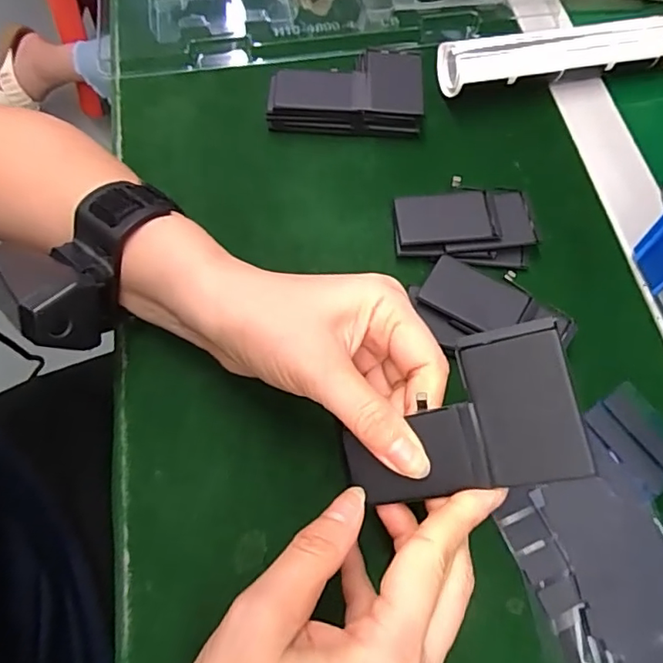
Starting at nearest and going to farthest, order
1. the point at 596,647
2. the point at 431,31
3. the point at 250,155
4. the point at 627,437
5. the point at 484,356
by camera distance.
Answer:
1. the point at 484,356
2. the point at 596,647
3. the point at 627,437
4. the point at 250,155
5. the point at 431,31

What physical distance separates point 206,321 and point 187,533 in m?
0.10

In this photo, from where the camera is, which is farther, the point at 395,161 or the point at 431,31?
the point at 431,31

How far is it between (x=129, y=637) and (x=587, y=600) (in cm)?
20.4

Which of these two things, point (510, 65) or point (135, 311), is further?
point (510, 65)

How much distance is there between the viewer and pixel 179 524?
254 mm

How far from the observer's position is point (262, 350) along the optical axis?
218mm

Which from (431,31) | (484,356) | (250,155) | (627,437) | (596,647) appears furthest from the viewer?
(431,31)

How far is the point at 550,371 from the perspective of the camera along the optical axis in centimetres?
19.9

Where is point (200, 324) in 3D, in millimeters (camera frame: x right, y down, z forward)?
(-56, -3, 234)

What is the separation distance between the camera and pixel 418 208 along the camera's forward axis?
0.32m

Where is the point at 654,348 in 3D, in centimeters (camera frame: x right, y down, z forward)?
(18.0, 0.9, 30.1)

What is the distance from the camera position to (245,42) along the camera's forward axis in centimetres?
38.6

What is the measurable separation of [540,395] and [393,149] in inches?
8.45

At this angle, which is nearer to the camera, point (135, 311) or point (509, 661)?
point (509, 661)

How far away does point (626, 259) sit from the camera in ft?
1.05

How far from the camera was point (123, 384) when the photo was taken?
0.28m

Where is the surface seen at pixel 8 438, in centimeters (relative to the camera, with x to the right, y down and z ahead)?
(-27.6, 9.1, 46.2)

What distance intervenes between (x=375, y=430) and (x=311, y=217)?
165 millimetres

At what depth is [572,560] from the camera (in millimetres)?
251

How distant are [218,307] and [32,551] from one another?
28.6 cm

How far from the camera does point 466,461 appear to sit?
210 millimetres

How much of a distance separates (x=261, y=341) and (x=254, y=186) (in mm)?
157
